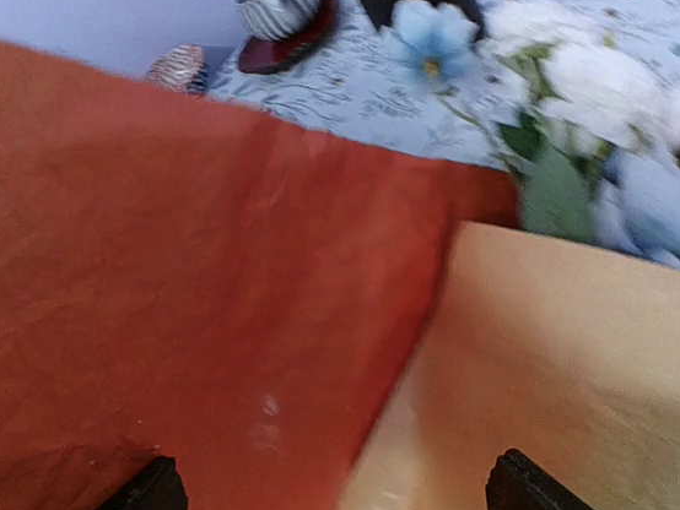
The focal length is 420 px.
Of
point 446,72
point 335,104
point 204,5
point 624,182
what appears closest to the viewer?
point 624,182

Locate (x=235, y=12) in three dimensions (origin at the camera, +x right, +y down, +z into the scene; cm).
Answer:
(-17.3, -40.6, 60.4)

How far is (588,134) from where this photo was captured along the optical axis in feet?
0.573

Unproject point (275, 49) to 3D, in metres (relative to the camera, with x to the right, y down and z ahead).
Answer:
(-0.080, -0.259, 0.479)

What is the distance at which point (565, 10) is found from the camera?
0.592ft

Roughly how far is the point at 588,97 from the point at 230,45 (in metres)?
0.615

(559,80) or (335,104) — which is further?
(335,104)

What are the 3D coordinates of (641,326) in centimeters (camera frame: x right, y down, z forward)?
(9.2, 2.1, 10.3)

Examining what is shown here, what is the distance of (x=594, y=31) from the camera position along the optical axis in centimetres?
18.0

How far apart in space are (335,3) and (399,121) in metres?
0.234

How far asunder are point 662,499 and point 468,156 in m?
0.244

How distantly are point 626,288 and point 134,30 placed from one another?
2.174 ft

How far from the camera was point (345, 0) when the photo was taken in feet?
1.586

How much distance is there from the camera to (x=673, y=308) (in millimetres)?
98

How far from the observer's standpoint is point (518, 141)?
20.7 centimetres

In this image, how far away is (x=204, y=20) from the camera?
0.576 meters

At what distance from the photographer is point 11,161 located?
0.063 meters

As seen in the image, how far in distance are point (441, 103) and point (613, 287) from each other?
0.239m

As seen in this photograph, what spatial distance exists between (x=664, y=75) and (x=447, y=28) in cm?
17.6

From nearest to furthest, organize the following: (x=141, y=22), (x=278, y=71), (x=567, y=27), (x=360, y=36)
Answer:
1. (x=567, y=27)
2. (x=360, y=36)
3. (x=278, y=71)
4. (x=141, y=22)

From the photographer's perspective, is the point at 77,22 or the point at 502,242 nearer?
the point at 502,242

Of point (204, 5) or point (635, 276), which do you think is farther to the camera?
point (204, 5)

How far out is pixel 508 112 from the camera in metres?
0.238
